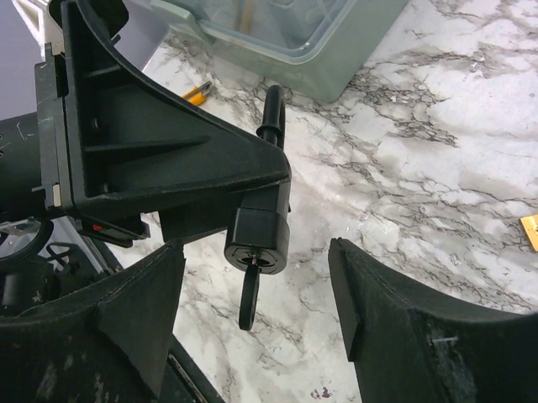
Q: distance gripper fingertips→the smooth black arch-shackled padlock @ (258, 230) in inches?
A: approx. 0.6 inches
